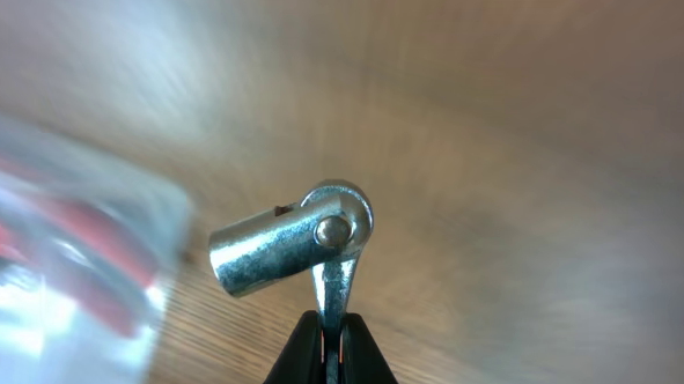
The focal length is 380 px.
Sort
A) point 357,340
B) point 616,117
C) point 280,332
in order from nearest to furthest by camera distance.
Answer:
point 357,340
point 616,117
point 280,332

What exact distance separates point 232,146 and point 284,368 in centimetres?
12.4

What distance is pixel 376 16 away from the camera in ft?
0.515

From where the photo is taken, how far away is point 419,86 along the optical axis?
15.9 cm

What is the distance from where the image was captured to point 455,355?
0.172 m

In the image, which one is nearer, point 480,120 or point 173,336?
point 480,120

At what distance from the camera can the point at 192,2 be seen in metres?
0.163

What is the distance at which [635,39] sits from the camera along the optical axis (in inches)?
5.86

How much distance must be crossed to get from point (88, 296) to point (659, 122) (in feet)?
0.889

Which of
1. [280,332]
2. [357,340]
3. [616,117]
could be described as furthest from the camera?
[280,332]

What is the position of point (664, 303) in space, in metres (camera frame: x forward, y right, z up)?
(0.160, 0.136, -0.047)

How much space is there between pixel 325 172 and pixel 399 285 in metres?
0.061

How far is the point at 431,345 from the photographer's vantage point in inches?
6.79

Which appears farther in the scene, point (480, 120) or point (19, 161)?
point (19, 161)

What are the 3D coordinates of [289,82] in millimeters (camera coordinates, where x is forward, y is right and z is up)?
(164, -23, 48)

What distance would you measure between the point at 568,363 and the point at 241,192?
6.50 inches

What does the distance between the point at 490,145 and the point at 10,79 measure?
226 mm

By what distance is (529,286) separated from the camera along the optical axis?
0.541 feet

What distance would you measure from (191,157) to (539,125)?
15.3 centimetres

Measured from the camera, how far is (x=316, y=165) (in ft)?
0.548

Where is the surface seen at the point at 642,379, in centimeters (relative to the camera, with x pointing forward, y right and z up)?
(16.5, 13.0, -8.2)

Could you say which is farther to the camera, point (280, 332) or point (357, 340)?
point (280, 332)

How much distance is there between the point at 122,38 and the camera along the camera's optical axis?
168mm
